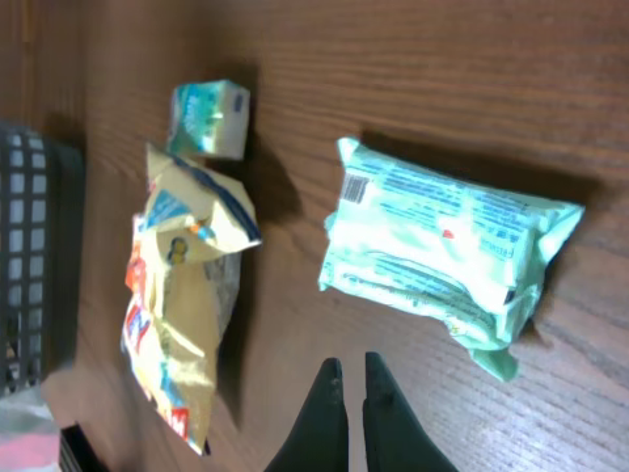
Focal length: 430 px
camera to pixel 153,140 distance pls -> Approximately 42.3 cm.
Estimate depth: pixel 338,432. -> Maybe 6.4 cm.
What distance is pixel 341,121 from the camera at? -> 24.7 cm, roughly.
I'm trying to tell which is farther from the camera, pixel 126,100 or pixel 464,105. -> Pixel 126,100.
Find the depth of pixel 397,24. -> That's 21.7 cm.
